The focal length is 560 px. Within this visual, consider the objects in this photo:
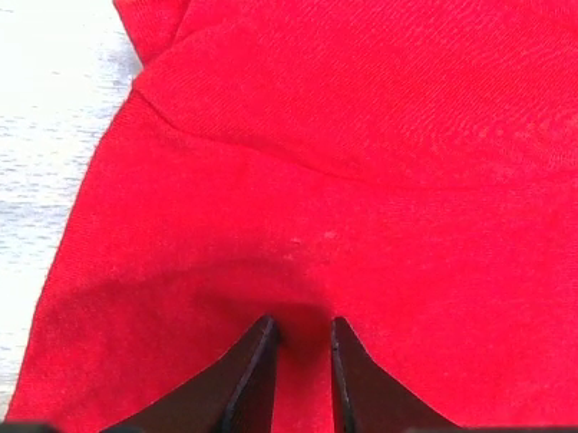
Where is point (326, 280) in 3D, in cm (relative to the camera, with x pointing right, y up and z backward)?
(1.0, -1.7, -14.6)

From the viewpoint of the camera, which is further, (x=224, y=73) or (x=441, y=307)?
(x=441, y=307)

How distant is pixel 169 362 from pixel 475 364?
0.278 feet

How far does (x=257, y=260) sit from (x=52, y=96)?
6.1cm

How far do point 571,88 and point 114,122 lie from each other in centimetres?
11.1

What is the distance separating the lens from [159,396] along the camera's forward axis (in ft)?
0.47

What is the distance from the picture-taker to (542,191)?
147 mm

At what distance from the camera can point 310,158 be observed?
0.14 metres

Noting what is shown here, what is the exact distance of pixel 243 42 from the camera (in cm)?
13.0

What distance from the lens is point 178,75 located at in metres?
0.13

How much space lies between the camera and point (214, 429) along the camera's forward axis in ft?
0.25

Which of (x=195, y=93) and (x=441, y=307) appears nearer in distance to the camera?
(x=195, y=93)

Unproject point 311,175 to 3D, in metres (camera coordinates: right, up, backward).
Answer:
(0.006, 0.010, -0.139)

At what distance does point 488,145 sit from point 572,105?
2.4 cm

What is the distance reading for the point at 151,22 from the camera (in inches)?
5.19

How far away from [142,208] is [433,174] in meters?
0.07

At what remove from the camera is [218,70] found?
0.426ft

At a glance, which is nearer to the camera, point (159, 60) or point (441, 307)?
point (159, 60)

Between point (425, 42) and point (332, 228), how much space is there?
0.05m

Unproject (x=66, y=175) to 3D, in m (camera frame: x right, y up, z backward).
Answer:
(-0.053, 0.010, -0.139)

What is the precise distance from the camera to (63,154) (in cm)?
13.8
